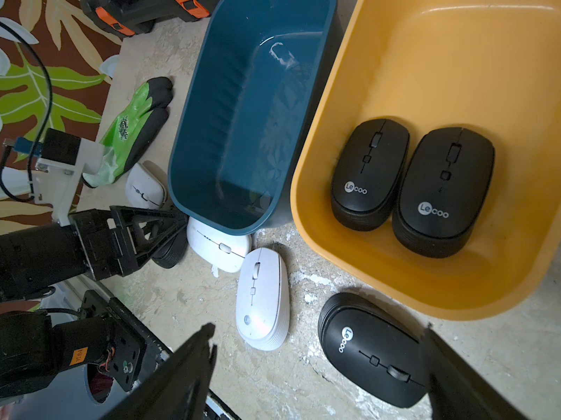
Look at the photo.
For this photo, is the blue bin at (272, 42) or the matte white mouse at (262, 295) closer to the camera? -> The matte white mouse is nearer.
Could you tell me whether the black mouse at (365, 180) would fit into a gap 7.5 cm wide? (Y/N) -> Y
What is the real-world size of the black mouse at (365, 180) at its longest? -> Approximately 9.7 cm.
What's the depth of the black mouse at (365, 180) in this frame? -> The depth is 20.2 cm.
For this image, determine the depth of the yellow bin at (520, 70). -> I'd say 18.4 cm.
To grasp the matte white mouse at (262, 295), what opening width is needed? -> Looks like 5.7 cm.
